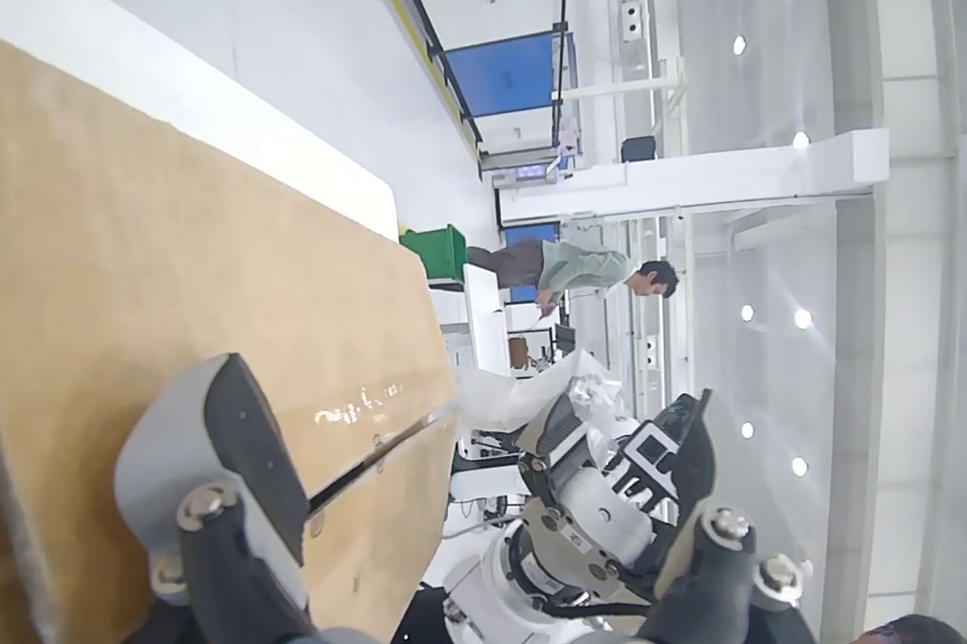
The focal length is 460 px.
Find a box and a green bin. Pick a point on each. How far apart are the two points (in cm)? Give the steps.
Box: at (43, 251), depth ≈ 8.8 cm
Green bin: at (444, 251), depth ≈ 204.0 cm
Offset across the image ≈ 50.1 cm
Depth offset = 204.0 - 8.8 = 195.2 cm
Total distance = sqrt(offset across the image^2 + depth offset^2) = sqrt(50.1^2 + 195.2^2) = 201.5 cm
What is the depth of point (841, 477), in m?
4.650
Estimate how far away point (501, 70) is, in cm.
400.6
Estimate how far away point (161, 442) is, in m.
0.083
